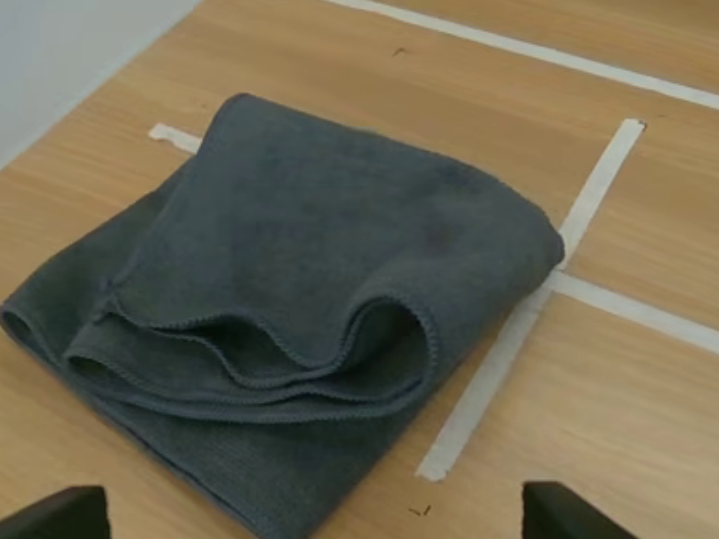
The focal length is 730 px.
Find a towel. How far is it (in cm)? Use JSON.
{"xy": [285, 302], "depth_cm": 32.3}
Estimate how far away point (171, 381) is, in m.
0.305
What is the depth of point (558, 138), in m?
0.402
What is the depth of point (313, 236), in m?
0.342
